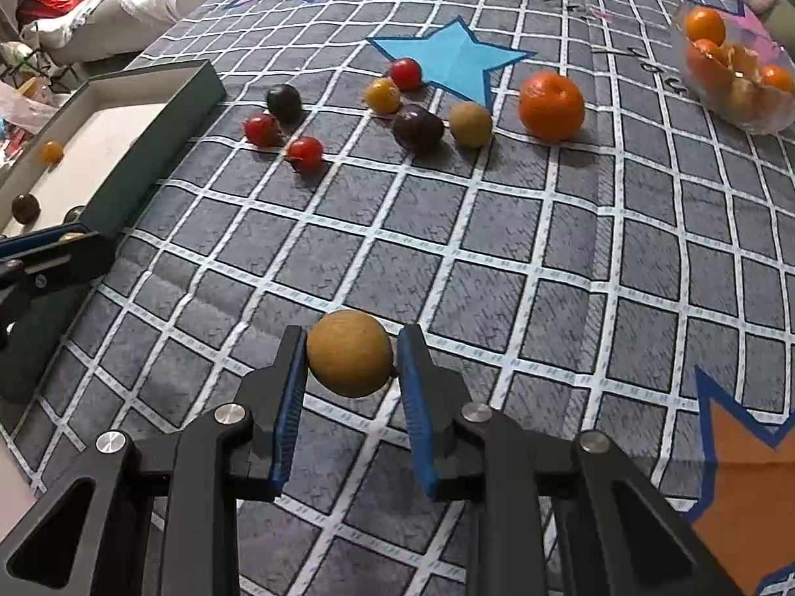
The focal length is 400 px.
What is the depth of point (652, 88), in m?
0.210
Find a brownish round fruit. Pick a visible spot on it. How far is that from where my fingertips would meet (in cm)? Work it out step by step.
Where the fingertips would meet: pixel (353, 348), depth ≈ 12.9 cm
Brownish round fruit: pixel (347, 346), depth ≈ 10.3 cm
Ahead = object depth − fingertip depth = 10.3 − 12.9 = -2.6 cm
Right of the fingertips ≈ -0.2 cm
Down from the fingertips ≈ -0.8 cm
Total distance = √(ahead² + right² + down²) = √((-2.6)² + (-0.2)² + (-0.8)²) = 2.7 cm
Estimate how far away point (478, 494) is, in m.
0.060
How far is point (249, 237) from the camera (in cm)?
21.1
